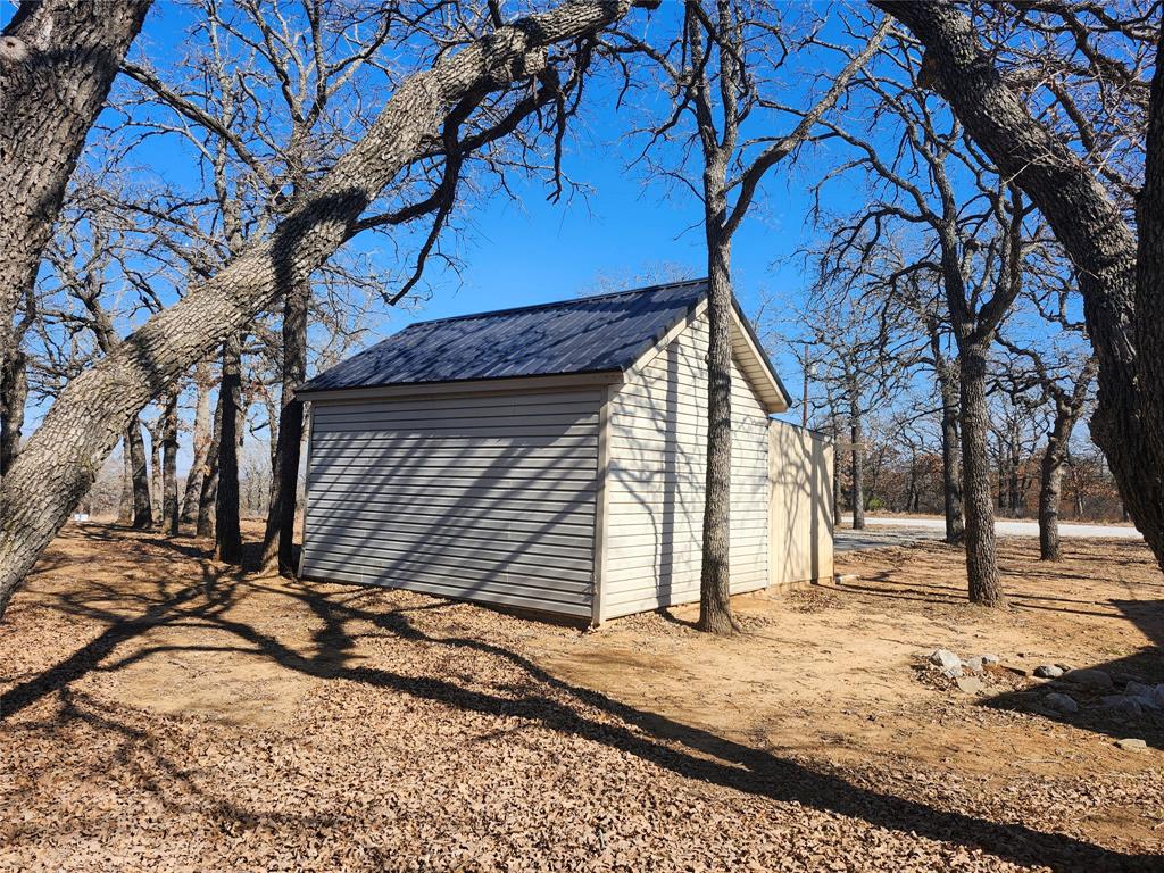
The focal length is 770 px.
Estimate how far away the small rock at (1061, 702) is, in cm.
524.7
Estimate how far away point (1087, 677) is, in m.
5.935
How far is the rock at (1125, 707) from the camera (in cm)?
513.8
